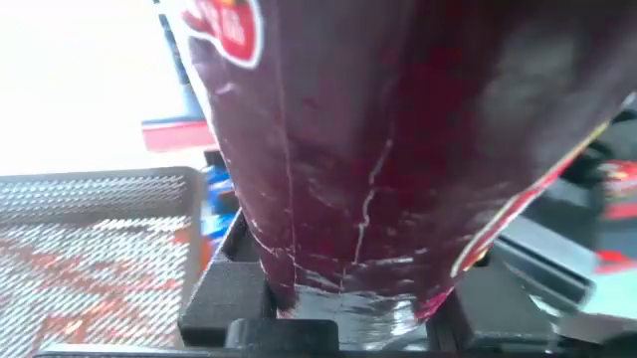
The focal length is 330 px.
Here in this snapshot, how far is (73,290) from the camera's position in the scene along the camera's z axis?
1.288 ft

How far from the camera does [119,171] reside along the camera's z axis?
0.415 meters

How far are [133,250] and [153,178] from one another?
9.7 centimetres

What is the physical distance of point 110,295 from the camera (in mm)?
391

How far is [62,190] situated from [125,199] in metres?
0.072

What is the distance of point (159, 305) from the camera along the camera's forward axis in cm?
38.6

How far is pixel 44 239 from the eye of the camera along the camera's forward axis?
1.377 ft

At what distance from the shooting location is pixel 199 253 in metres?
0.388

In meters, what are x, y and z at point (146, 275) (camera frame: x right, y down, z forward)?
(-0.217, 0.114, 0.406)

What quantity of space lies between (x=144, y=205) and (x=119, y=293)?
0.117 meters

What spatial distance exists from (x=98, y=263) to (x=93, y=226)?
0.055 meters

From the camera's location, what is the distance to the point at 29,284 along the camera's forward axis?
0.391 metres

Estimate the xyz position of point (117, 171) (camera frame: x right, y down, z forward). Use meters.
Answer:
(-0.258, -0.016, 0.414)

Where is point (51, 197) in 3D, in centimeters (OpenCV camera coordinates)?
(-34.2, 1.7, 41.2)

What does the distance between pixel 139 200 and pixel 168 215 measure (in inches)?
1.65

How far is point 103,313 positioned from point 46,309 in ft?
0.215

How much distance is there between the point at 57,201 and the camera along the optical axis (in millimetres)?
416

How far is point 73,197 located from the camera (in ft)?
1.372
